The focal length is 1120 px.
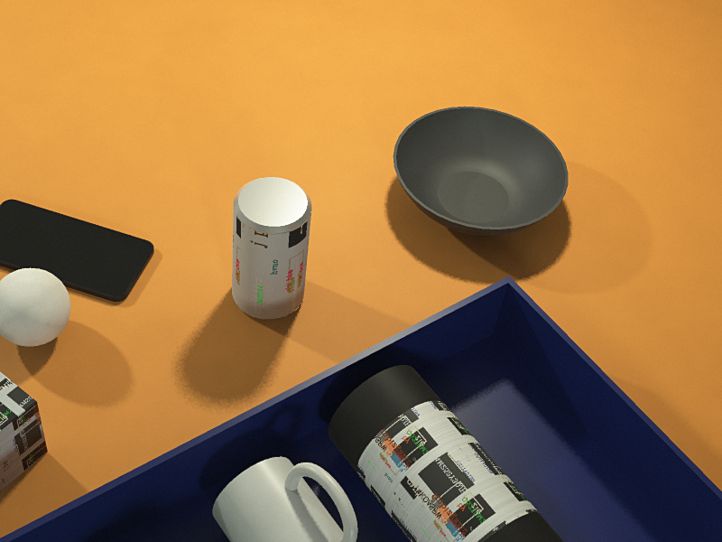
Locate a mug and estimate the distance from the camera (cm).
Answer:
[282,505], 80.6 cm

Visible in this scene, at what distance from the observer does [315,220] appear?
3.596 feet

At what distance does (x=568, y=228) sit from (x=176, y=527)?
498mm

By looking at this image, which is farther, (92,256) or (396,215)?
(396,215)

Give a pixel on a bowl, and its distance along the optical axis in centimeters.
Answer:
(480, 170), 116.0 centimeters

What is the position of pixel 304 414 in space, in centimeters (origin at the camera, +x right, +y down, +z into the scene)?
(-4.6, 11.6, 90.3)

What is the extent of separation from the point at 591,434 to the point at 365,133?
416 mm

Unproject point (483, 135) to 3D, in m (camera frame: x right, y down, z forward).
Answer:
(0.127, -0.141, 1.165)

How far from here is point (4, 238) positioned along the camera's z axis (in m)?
1.032

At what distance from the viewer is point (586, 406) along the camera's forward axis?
0.942 metres

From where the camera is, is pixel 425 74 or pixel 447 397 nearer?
pixel 447 397

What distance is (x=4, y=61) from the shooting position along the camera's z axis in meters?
1.207

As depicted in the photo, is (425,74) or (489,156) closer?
(489,156)

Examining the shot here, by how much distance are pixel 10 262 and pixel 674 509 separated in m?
0.615

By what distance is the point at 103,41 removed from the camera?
1246 mm

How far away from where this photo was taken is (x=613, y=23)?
1.361 meters

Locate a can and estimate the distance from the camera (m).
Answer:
(270, 247), 0.932 m

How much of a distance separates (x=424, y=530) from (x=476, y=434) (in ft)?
0.495

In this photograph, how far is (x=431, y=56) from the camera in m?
1.285

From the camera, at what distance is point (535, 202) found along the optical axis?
1.119 metres

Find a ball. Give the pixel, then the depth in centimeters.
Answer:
(32,307), 92.0 centimeters
